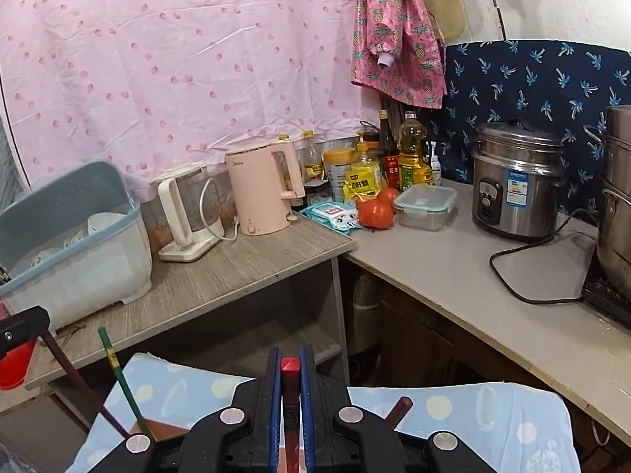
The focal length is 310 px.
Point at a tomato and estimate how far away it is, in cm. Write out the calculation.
Pixel: (375, 214)
Edge pixels: (357, 214), (392, 214)
Size in pixels = 392 − 357 = 35 px
Real size ≈ 9.1 cm
Depth = focal length × real size / size in pixels = 310 × 9.1 / 35 = 80.6 cm
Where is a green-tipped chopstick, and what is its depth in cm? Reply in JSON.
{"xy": [102, 329], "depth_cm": 24.3}
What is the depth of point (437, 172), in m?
0.91
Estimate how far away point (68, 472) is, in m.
0.32
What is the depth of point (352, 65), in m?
0.78
